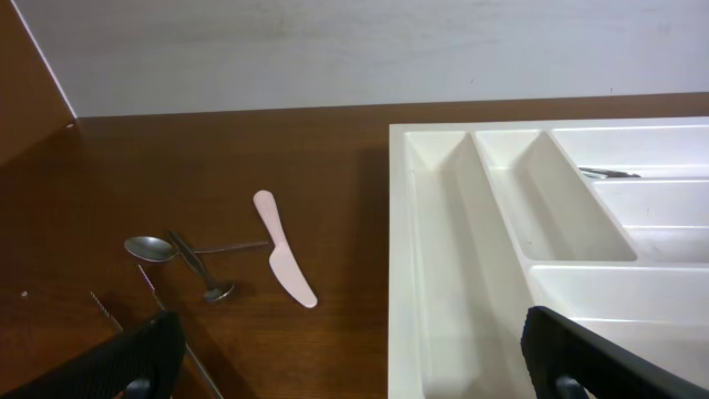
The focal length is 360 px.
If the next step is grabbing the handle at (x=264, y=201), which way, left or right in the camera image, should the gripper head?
left
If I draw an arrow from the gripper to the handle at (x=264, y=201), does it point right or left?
left
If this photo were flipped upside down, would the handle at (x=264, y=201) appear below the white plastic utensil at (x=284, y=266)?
yes
